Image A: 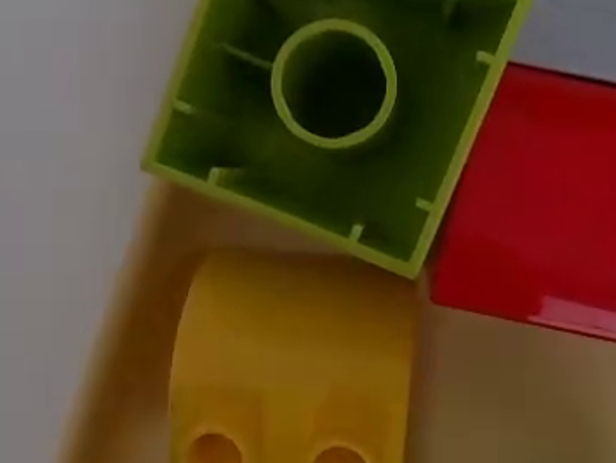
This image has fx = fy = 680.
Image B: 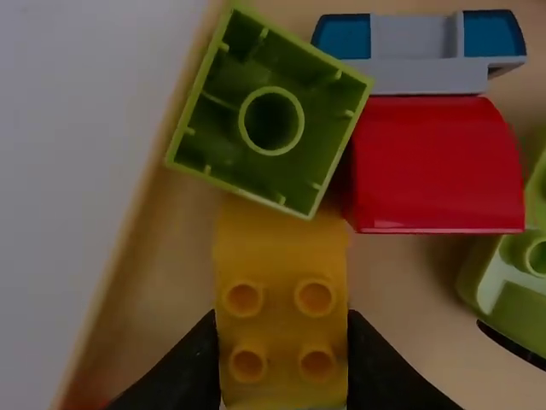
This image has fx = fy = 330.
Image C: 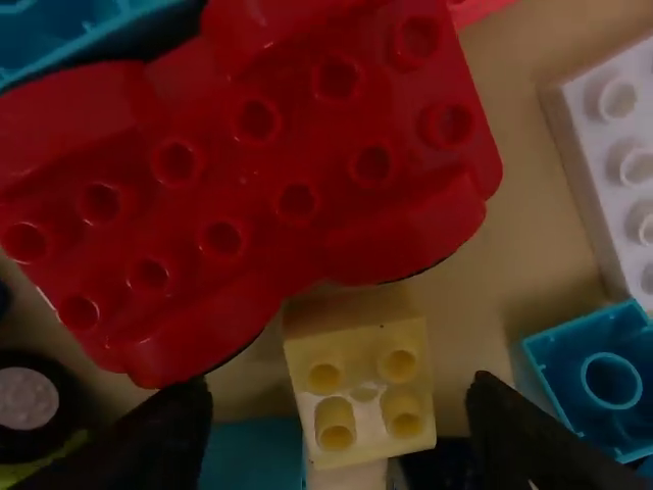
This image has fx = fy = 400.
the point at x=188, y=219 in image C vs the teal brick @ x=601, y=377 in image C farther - The teal brick @ x=601, y=377 in image C.
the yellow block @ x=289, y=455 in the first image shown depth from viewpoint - 9 cm.
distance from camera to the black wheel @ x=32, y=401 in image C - 9 cm.
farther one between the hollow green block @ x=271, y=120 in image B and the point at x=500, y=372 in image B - The point at x=500, y=372 in image B.
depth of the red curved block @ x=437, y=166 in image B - 6 cm.
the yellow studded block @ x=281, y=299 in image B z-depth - 8 cm.
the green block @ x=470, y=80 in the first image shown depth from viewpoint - 7 cm.
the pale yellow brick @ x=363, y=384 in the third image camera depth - 9 cm.
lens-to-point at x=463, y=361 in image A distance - 11 cm.
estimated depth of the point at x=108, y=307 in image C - 8 cm.
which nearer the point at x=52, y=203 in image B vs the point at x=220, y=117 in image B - The point at x=220, y=117 in image B.
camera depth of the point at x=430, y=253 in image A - 8 cm.
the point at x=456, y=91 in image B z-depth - 7 cm.
